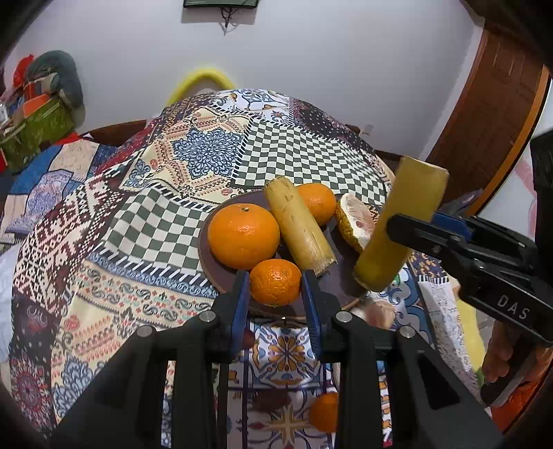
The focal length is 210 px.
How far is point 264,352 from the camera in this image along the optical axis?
151 mm

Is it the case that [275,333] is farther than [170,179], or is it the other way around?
[170,179]

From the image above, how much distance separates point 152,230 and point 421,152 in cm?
244.6

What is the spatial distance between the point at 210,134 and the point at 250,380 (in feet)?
1.247

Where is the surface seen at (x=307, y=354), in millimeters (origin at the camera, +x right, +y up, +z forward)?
(26, -113, 155)

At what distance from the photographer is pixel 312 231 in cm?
19.1

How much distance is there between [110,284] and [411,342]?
22.2 centimetres

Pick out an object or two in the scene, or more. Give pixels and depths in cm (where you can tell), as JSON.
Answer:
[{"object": "patchwork cloth", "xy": [193, 162], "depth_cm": 30.3}, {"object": "pomelo wedge", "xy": [356, 223], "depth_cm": 21.5}, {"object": "dark round fruit", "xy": [246, 340]}, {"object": "dark round plate", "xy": [221, 275], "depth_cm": 18.2}]

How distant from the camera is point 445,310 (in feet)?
0.671

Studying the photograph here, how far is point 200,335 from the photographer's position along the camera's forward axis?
0.065m

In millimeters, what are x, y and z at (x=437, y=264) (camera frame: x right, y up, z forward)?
(255, -67, 263)

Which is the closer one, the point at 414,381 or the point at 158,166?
the point at 414,381

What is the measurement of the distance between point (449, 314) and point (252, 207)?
30.1cm

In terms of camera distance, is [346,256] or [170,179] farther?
[170,179]

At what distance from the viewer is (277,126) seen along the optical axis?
0.418 m

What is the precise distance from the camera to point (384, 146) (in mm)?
1704

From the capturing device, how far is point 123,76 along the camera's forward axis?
0.789 meters

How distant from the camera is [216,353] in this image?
64 millimetres
